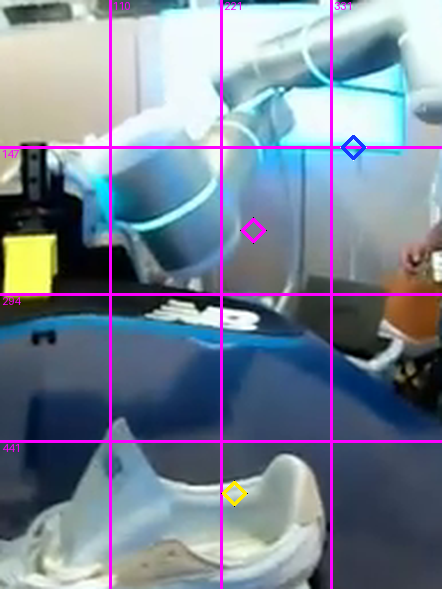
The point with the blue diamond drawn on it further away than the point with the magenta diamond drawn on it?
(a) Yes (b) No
(b)

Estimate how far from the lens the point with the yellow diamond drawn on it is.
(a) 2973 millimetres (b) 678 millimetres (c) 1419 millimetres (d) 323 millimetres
(d)

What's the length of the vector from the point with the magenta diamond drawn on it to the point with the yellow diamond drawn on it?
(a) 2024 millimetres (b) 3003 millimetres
(a)

